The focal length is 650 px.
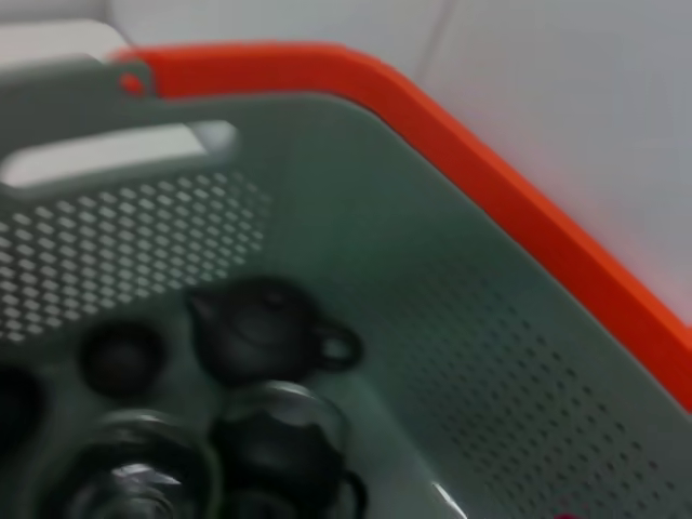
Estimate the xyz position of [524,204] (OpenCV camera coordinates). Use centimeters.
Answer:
(7.6, -2.6, 29.1)

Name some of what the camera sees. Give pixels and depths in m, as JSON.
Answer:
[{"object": "dark teapot", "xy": [260, 330], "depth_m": 0.375}]

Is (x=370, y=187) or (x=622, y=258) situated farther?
(x=370, y=187)

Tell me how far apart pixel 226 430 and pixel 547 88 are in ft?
0.710

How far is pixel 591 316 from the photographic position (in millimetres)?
279

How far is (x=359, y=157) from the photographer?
35.8 centimetres

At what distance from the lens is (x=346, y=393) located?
1.380 feet

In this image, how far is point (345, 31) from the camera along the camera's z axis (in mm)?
390

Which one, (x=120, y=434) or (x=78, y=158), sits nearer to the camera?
(x=120, y=434)

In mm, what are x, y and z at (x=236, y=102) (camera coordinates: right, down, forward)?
(-58, -80, 327)

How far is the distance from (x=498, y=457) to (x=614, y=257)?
5.16 inches

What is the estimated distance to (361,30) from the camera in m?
0.379

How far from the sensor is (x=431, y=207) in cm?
33.4

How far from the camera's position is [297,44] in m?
0.334

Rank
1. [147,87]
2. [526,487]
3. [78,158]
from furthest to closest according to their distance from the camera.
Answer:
[78,158]
[526,487]
[147,87]

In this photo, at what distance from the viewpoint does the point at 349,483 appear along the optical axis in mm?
369

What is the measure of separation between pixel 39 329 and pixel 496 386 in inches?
9.70

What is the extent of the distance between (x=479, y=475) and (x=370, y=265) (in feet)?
0.436
